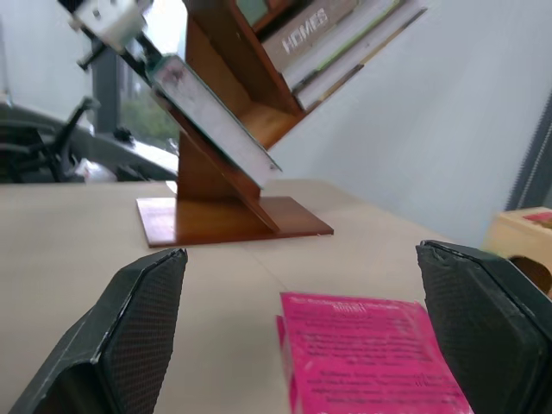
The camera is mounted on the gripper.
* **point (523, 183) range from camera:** 0.805 metres
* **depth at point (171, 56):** 0.343 metres
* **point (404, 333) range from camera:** 0.304 metres
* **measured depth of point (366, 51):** 0.444 metres
